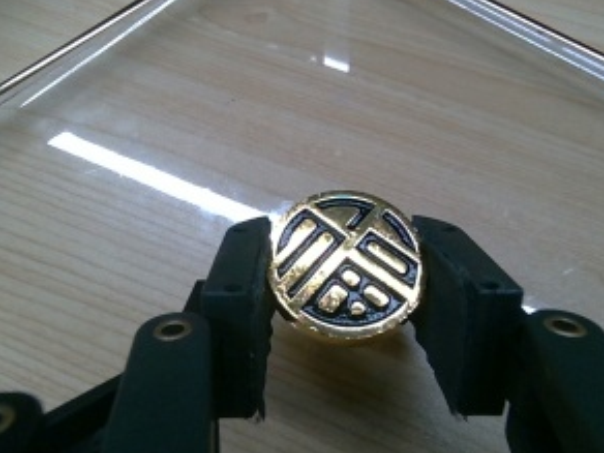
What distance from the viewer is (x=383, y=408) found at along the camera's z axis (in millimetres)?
108

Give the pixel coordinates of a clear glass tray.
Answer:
(174, 106)

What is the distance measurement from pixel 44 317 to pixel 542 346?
4.54 inches

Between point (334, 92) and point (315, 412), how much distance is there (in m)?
0.105

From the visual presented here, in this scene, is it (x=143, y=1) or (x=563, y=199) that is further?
(x=143, y=1)

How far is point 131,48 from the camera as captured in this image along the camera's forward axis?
167mm

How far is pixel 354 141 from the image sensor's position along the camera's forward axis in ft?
0.481

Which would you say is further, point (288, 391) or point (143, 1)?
point (143, 1)

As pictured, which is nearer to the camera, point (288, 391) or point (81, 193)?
point (288, 391)

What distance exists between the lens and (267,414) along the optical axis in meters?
0.107

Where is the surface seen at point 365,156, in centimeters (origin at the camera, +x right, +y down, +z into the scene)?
(2.0, -2.3, 14.4)

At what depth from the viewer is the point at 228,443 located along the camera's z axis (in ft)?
0.342

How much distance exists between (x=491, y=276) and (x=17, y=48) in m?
0.183

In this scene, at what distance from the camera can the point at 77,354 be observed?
11.3 centimetres

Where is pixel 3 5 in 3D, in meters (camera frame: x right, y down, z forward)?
(-0.121, -0.090, 0.179)

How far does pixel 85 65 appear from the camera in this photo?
0.534 feet

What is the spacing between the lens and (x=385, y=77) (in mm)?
161

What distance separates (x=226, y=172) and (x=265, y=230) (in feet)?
0.175
